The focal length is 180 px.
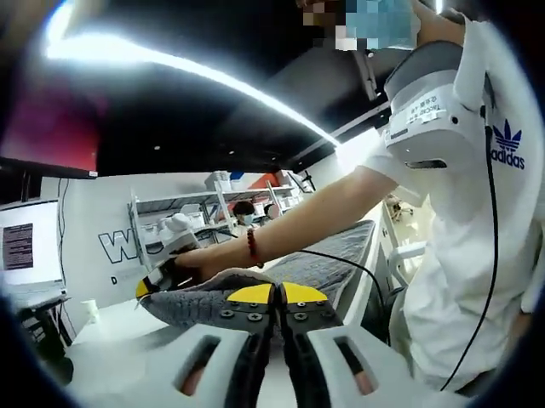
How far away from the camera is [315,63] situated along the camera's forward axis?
2.226 metres

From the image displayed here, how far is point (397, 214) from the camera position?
3163 millimetres

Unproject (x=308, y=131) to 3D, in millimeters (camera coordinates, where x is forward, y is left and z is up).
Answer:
(4421, -873, 1929)

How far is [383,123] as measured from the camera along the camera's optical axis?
491.5 cm

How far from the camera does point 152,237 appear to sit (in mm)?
1981

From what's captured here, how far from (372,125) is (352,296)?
6360 millimetres

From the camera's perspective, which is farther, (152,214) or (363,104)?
(363,104)

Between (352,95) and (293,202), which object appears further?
(293,202)

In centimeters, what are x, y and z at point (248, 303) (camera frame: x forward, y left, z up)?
(8.5, 1.5, -5.2)

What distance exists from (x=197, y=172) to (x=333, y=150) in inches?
181.91

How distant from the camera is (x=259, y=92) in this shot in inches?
79.76

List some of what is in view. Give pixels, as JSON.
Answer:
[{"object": "white bench", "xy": [119, 327]}, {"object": "grey towel", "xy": [218, 291]}]

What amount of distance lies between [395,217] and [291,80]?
3322mm

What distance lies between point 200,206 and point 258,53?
2818mm

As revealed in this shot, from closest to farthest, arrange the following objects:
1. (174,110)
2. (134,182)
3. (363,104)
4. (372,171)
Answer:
(372,171) → (174,110) → (134,182) → (363,104)

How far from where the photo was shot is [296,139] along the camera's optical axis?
461.8 centimetres

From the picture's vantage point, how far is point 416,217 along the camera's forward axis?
9.474ft

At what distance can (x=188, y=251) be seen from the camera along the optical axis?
30.1 cm
